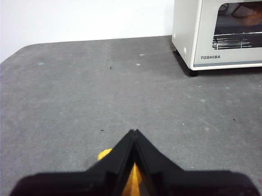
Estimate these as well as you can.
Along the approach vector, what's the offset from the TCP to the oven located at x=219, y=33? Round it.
28cm
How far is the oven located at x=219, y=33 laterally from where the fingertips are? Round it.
Right: 17cm
